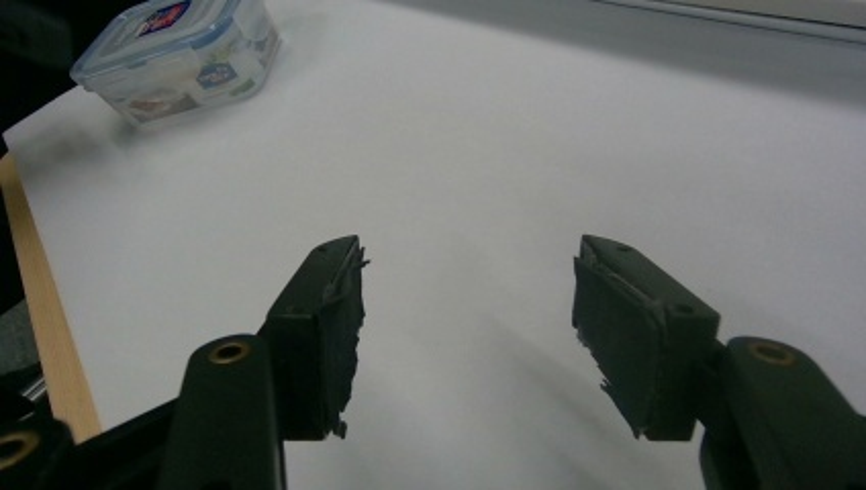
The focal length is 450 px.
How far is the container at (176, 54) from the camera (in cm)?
28.8
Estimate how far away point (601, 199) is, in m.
0.18
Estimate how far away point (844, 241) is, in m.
0.14
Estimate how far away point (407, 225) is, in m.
0.20
